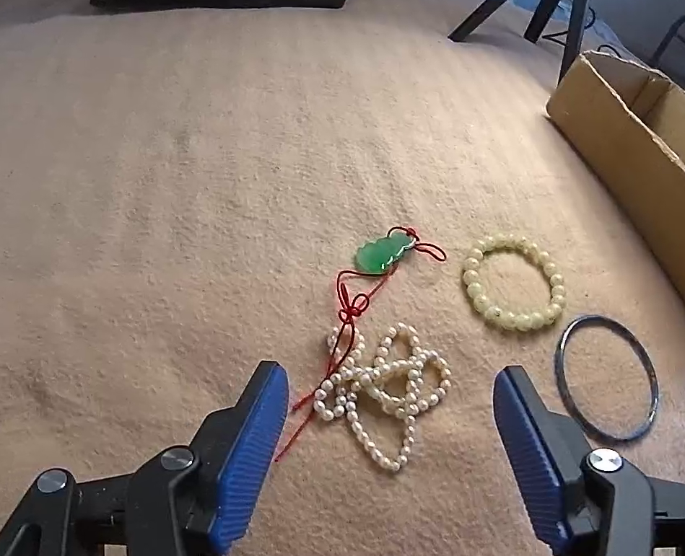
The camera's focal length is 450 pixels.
**How much more remote from the camera is the cardboard box at (624,122) than the spot at pixel (465,505)? Measure in centimetres. Just the number.**
9.3

**Find the distance between the spot at pixel (441,439) and the camera. Measure in centimetres. Just the number.**
16.2

**Do you think the spot at pixel (337,371) or the spot at pixel (86,75) is closer to the camera?**
spot at pixel (337,371)

